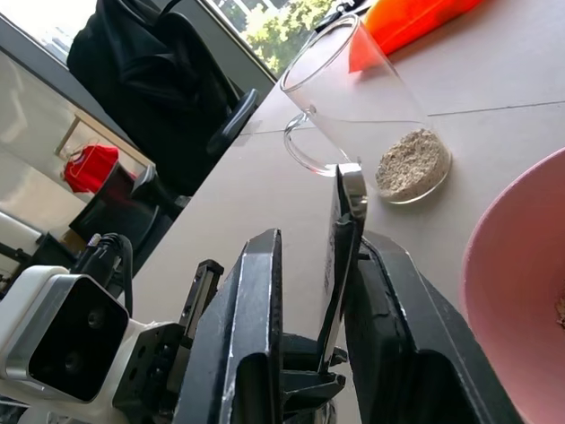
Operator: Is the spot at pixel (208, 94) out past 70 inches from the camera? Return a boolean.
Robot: false
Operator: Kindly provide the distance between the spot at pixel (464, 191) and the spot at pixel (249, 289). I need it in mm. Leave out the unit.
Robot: 238
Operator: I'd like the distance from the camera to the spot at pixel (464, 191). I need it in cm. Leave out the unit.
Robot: 25.8
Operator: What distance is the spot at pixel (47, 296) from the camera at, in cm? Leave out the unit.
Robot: 12.9
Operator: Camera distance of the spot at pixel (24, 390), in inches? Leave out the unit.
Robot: 4.8
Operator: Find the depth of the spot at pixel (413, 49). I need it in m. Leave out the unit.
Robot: 0.441
